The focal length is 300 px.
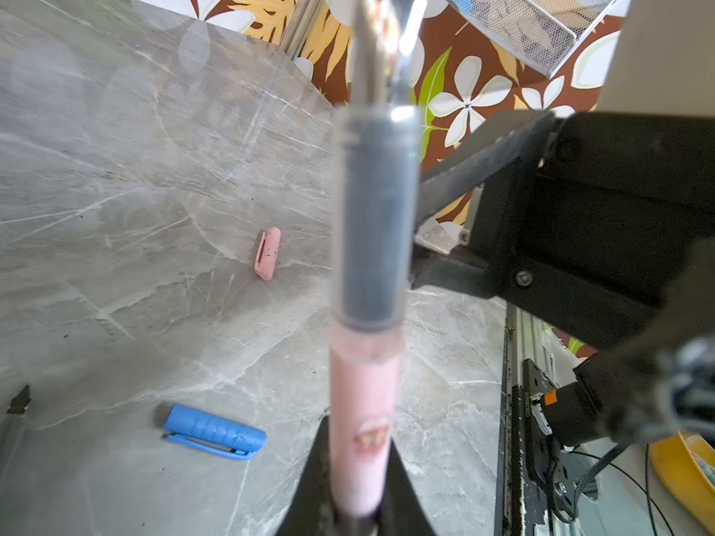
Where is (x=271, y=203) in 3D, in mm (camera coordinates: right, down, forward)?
(-97, -67, 335)

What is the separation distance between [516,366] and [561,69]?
0.468 m

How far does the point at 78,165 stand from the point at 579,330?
32.4 centimetres

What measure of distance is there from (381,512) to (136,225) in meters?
0.247

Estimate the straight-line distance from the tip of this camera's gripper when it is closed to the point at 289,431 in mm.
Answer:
137

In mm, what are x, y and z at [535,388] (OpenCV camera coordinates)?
(265, 168, 457)

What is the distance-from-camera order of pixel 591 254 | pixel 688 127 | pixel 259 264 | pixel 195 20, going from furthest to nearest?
pixel 195 20, pixel 259 264, pixel 591 254, pixel 688 127

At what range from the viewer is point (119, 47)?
0.324 meters

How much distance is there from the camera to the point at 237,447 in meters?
0.179

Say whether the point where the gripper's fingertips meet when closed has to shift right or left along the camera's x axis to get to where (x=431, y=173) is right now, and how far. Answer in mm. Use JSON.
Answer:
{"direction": "right", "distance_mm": 23}

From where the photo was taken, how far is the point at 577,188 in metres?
0.105

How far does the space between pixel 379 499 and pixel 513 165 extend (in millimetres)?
100

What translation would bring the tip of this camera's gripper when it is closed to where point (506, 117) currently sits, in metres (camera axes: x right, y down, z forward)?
(0.055, -0.099, 0.011)

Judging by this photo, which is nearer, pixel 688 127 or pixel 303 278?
pixel 688 127

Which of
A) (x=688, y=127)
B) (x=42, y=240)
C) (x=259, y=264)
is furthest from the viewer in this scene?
(x=259, y=264)

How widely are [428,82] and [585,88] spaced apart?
0.869ft

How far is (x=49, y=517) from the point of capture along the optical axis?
0.128 m

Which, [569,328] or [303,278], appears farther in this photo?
[303,278]

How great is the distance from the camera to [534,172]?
111 mm

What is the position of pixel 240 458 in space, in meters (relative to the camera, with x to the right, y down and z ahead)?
(-0.070, 0.107, 0.180)

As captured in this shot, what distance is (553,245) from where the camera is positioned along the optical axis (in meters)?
0.115

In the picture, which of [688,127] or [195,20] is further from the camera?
[195,20]

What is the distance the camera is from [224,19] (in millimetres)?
521

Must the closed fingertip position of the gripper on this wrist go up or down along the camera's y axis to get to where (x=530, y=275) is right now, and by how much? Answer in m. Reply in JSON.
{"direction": "up", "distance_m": 0.047}

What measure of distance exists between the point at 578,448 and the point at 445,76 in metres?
0.616

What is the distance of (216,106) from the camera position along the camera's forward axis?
377 millimetres

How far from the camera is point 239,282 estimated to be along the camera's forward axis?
25.2 cm
